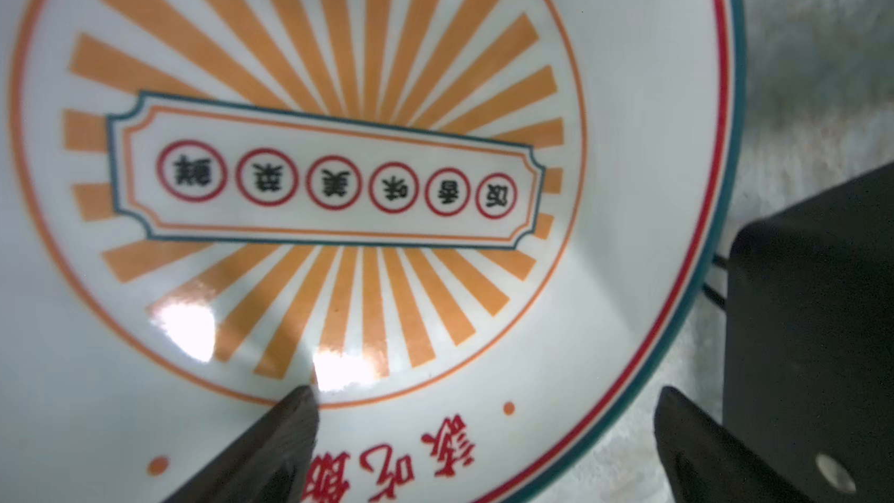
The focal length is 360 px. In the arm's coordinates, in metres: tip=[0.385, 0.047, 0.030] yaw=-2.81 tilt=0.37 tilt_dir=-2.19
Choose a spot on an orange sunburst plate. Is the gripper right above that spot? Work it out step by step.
Orange sunburst plate: at (324, 94)
Going straight down, the gripper lands at: (457, 344)
Offset right in the picture: about -0.033 m
Offset up in the picture: about 0.075 m
Picture right, in the arm's axes = (cos(yaw), sin(yaw)) = (cos(-2.81), sin(-2.81)) = (-0.946, -0.326)
Picture up, in the arm's axes = (-sin(yaw), cos(yaw)) = (0.326, -0.946)
Move = offset right * picture right + offset up * picture up = -0.033 * (-0.946, -0.326) + 0.075 * (0.326, -0.946) = (0.056, -0.060) m
Goal = tip + move = (0.385, 0.047) + (0.056, -0.060) = (0.441, -0.013) m
Length of the move = sqrt(0.056^2 + (-0.060)^2) = 0.082 m
Lined up (within 0.02 m)? 0.082 >= 0.02, so no
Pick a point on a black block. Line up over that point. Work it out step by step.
Black block: at (862, 313)
Going straight down, the gripper lands at: (457, 344)
Offset right in the picture: about 0.088 m
Offset up in the picture: about 0.026 m
Picture right, in the arm's axes = (cos(yaw), sin(yaw)) = (cos(-2.81), sin(-2.81)) = (-0.946, -0.326)
Picture up, in the arm's axes = (-sin(yaw), cos(yaw)) = (0.326, -0.946)
Move = offset right * picture right + offset up * picture up = 0.088 * (-0.946, -0.326) + 0.026 * (0.326, -0.946) = (-0.075, -0.053) m
Goal = tip + move = (0.385, 0.047) + (-0.075, -0.053) = (0.310, -0.006) m
Length of the move = sqrt((-0.075)^2 + (-0.053)^2) = 0.092 m
Lined up already (within 0.02 m)? 0.092 >= 0.02, so no
